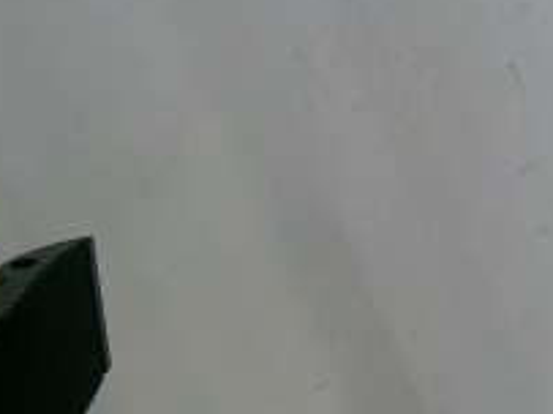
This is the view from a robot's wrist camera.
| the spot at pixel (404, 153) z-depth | 25.5 centimetres. |
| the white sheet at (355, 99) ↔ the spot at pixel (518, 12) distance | 8.3 centimetres. |
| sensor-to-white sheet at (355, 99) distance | 25.7 centimetres. |
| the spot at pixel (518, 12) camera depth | 25.6 centimetres. |
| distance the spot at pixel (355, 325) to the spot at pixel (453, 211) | 6.5 centimetres. |
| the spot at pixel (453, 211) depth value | 25.3 centimetres. |
